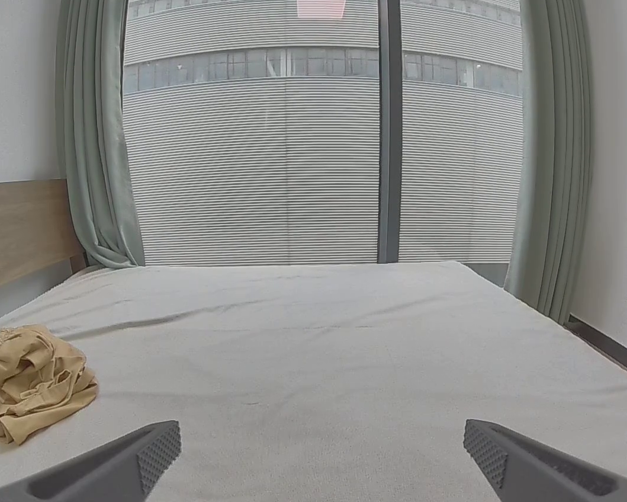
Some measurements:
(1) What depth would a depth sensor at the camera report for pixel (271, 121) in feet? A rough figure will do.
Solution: Approx. 5 ft.
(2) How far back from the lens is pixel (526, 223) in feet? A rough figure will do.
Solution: Approx. 4 ft.
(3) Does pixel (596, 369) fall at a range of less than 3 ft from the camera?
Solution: Yes.
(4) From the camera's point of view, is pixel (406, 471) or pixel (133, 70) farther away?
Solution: Pixel (133, 70).
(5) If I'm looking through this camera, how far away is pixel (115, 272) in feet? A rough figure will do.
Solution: Approx. 4 ft.
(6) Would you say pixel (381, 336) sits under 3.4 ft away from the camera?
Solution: Yes.
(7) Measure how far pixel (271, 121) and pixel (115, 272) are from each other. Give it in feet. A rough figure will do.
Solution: Approx. 3 ft.
